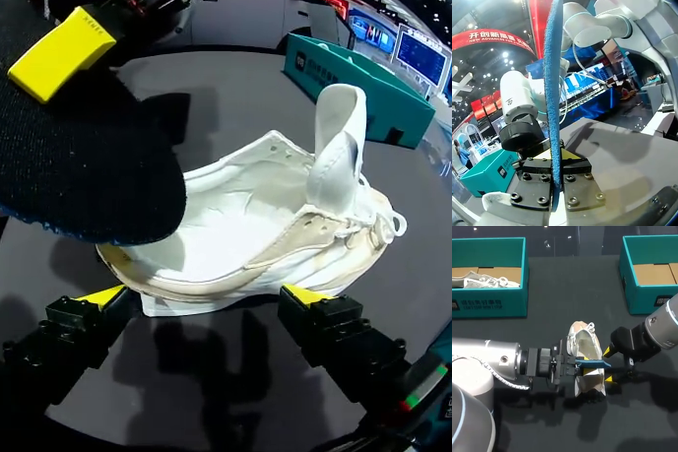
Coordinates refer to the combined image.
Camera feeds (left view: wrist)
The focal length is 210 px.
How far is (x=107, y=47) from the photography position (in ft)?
0.158

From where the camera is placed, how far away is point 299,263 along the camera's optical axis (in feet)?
0.394

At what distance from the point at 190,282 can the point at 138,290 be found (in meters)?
0.032

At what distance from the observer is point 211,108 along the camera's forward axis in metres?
0.349

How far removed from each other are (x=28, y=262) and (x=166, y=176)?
0.251 meters

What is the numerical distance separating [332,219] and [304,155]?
0.051m

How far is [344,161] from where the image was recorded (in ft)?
0.256

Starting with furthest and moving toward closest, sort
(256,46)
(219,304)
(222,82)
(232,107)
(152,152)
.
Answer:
(256,46), (222,82), (232,107), (219,304), (152,152)

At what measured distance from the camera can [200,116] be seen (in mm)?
331

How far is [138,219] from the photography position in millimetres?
72

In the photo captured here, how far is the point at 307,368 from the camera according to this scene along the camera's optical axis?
15.1 cm

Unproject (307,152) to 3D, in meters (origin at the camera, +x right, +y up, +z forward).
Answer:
(0.057, 0.050, 0.132)

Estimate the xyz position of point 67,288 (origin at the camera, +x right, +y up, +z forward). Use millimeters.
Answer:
(-169, -71, 172)

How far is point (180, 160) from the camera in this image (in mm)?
272

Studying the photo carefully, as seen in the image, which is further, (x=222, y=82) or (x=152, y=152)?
(x=222, y=82)

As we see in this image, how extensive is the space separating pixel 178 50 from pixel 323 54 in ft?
7.168
